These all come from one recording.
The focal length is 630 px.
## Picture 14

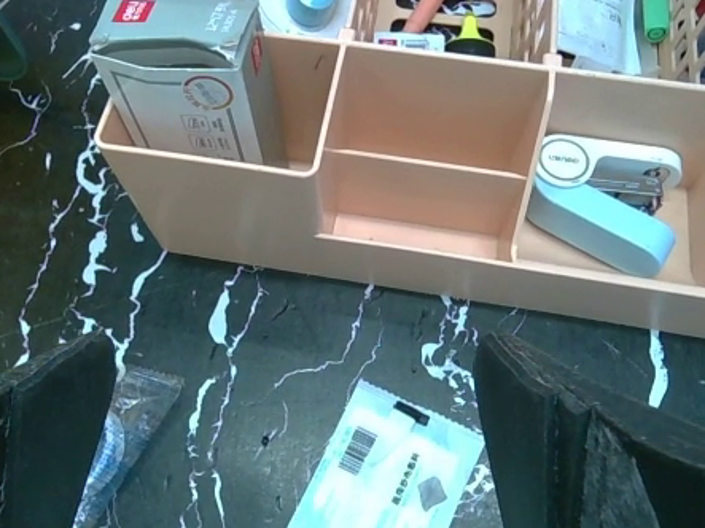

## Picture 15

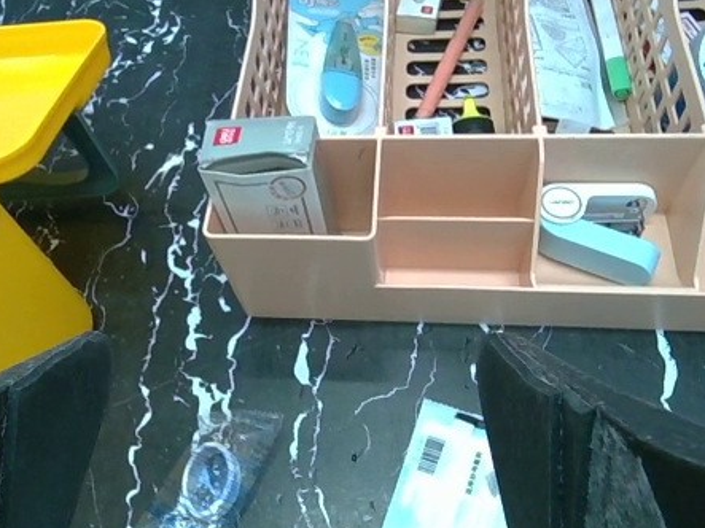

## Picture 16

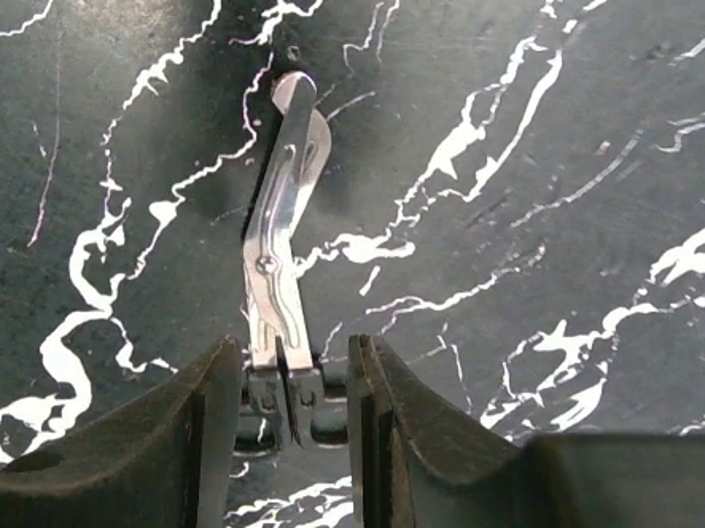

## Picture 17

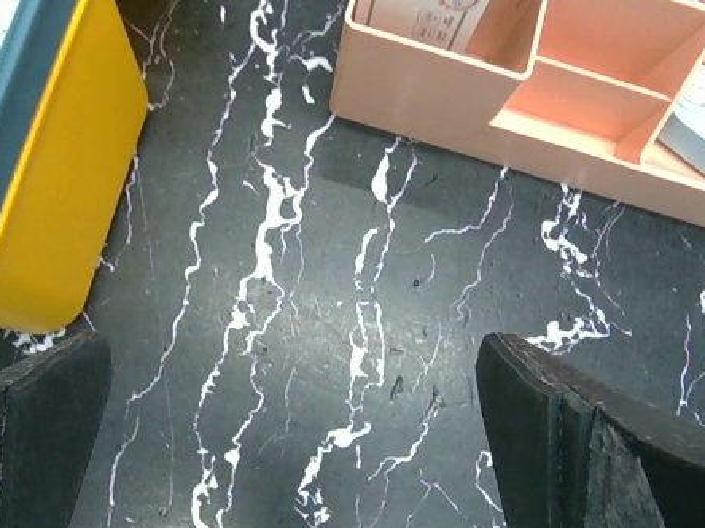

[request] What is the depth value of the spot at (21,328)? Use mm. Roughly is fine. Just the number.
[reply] 269
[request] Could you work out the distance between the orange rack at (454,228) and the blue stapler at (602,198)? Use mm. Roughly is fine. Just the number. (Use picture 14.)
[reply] 66
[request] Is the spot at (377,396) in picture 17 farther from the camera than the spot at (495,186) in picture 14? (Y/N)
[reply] Y.
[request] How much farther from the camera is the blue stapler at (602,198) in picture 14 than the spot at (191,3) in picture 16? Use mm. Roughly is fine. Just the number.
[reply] 121
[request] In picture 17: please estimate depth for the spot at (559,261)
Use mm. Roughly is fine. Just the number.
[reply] 353
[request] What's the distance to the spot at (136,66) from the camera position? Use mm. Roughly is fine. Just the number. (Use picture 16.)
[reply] 144
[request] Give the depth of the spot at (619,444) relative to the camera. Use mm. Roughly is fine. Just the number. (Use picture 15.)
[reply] 84
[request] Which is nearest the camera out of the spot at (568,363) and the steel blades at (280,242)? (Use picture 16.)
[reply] steel blades at (280,242)
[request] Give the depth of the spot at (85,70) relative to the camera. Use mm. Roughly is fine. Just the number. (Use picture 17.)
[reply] 235
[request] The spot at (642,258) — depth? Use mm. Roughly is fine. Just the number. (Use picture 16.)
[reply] 197
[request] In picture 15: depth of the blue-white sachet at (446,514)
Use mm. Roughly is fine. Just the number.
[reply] 307
